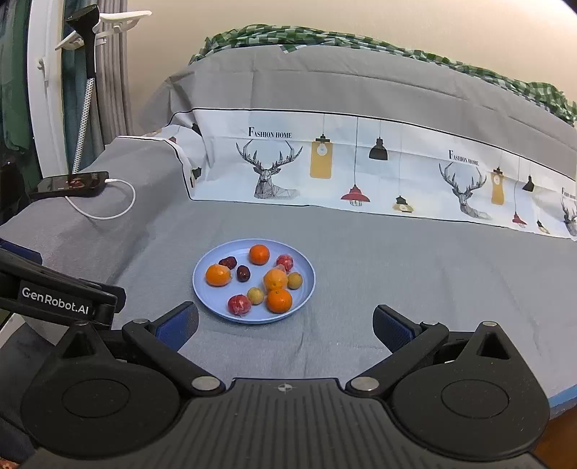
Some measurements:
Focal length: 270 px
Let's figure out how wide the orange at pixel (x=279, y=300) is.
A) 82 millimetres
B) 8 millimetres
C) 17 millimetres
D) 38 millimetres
D
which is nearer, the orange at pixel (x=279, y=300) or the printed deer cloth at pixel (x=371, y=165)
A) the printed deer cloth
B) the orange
B
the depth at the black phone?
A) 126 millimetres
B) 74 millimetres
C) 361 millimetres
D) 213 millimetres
C
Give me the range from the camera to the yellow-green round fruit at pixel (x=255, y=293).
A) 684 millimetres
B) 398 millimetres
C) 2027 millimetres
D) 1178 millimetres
B
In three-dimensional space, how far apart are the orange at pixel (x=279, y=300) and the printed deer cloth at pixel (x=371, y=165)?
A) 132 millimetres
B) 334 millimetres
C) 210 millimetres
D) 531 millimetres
D
